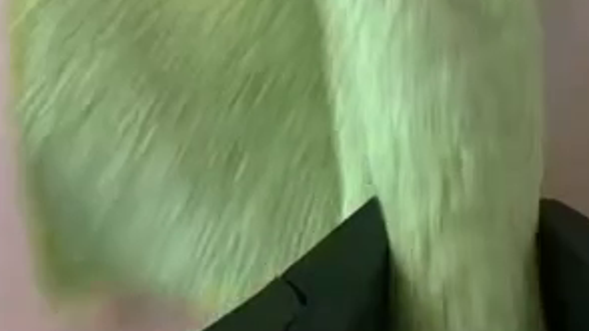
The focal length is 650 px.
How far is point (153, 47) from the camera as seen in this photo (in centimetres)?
13.1

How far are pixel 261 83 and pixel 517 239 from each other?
5.8cm

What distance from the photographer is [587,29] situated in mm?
114

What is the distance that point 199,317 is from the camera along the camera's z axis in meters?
0.127

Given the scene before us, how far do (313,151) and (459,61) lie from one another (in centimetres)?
3.6

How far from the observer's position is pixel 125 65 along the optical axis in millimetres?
132

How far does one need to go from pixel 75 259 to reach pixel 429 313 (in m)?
0.076

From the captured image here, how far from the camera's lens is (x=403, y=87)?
0.317 ft

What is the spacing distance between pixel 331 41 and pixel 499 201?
44 mm

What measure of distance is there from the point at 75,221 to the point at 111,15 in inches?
1.58

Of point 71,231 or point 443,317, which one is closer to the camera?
point 443,317

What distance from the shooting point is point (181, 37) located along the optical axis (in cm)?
13.0

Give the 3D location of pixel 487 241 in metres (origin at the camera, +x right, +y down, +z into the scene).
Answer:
(0.027, 0.011, 0.088)

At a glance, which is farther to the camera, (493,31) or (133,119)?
(133,119)

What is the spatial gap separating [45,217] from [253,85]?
0.157ft

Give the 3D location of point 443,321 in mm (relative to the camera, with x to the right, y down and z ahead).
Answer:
(20, 21, 86)

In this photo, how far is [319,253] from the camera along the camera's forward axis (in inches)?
3.28

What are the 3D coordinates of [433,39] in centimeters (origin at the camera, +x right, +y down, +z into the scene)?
(2.1, -1.9, 9.6)

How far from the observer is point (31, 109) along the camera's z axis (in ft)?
0.445

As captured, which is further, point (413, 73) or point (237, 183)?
point (237, 183)

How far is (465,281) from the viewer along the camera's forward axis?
3.40 inches
